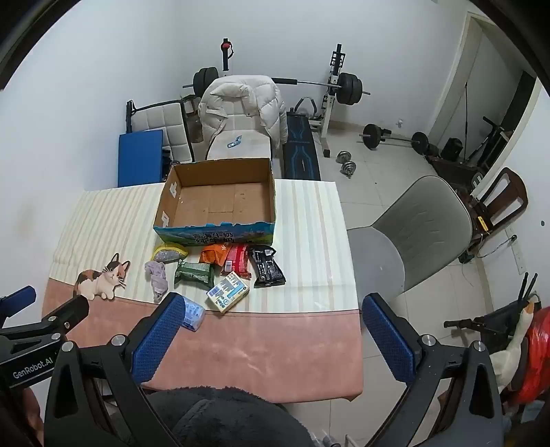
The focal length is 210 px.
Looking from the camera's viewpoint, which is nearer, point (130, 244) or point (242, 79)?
point (130, 244)

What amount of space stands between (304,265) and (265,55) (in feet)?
6.132

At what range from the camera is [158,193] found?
0.667m

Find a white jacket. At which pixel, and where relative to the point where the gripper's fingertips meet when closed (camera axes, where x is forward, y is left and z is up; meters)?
(240, 102), offset (1.032, 0.218, 0.888)

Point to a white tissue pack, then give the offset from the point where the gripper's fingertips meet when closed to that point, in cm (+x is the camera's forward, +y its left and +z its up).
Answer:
[228, 292], offset (34.8, 10.8, -9.6)

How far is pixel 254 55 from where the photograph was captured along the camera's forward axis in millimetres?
1366

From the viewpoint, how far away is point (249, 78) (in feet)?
3.433

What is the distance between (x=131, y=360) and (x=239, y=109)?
57.04 inches

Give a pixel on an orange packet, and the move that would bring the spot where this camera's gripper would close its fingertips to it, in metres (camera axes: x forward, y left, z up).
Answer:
(213, 255), offset (0.391, 0.154, -0.015)

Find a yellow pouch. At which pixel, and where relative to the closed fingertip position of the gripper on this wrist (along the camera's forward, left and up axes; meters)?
[170, 252], offset (0.401, 0.284, -0.012)

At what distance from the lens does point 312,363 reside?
0.434 meters

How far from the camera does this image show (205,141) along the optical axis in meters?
1.354

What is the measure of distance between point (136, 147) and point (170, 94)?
77.2cm

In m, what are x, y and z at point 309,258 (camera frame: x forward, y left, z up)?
(0.570, -0.096, -0.063)

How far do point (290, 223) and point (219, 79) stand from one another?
1.111 m

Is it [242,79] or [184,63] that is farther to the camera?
[184,63]

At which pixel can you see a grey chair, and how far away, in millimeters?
[419,237], 740 millimeters

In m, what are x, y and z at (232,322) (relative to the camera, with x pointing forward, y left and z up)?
(0.474, 0.101, -0.210)

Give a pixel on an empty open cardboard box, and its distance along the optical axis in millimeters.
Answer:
(165, 206), 549 millimeters

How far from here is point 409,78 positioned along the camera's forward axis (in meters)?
1.387

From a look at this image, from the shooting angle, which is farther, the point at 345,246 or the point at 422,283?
the point at 422,283

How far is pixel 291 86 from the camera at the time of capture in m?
1.633

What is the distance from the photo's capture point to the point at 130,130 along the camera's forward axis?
92.2 centimetres
